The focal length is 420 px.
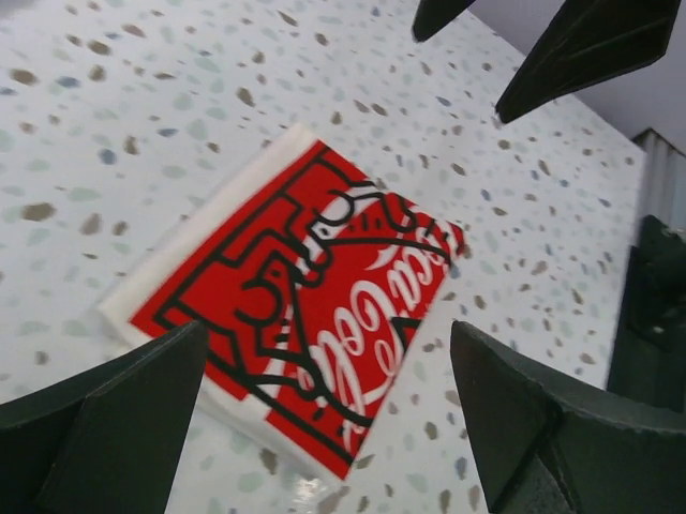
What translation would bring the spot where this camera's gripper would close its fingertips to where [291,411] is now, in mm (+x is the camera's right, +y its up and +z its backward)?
(-35, -87, -159)

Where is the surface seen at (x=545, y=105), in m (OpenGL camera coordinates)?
(0.293, 0.233, -0.622)

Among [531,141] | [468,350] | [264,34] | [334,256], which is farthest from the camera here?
[531,141]

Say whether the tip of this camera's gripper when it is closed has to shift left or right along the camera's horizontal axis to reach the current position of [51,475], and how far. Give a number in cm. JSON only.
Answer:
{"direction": "left", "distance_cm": 4.2}

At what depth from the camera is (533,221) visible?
523 mm

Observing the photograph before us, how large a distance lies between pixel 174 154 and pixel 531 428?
380 mm

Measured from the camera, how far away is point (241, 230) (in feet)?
1.159

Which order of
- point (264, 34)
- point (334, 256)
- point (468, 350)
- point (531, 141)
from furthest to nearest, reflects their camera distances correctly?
point (531, 141), point (264, 34), point (334, 256), point (468, 350)

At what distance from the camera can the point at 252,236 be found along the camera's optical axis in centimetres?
35.4

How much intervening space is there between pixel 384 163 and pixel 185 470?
348 mm

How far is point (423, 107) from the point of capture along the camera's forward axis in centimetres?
52.4

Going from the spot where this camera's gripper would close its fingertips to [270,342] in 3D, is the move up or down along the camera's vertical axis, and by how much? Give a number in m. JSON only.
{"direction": "down", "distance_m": 0.038}

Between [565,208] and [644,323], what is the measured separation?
0.173 m

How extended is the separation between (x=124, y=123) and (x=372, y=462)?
368 mm

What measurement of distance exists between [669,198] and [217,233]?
68.2cm

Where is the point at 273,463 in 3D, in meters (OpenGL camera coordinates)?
(-0.059, -0.157, -0.321)

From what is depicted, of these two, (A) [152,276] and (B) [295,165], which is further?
(B) [295,165]

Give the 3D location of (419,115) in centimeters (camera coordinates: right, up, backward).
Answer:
(8.6, 18.0, -51.7)

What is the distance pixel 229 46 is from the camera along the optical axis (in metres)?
0.448

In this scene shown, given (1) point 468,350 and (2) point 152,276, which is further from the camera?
(2) point 152,276

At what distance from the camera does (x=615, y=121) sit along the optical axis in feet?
2.317

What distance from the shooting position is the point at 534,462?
0.083 meters

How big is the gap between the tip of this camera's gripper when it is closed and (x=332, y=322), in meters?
0.195

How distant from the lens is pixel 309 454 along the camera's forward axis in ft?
0.988

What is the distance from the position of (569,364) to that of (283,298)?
33.3 cm

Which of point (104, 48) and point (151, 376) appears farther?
point (104, 48)

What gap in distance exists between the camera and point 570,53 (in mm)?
201
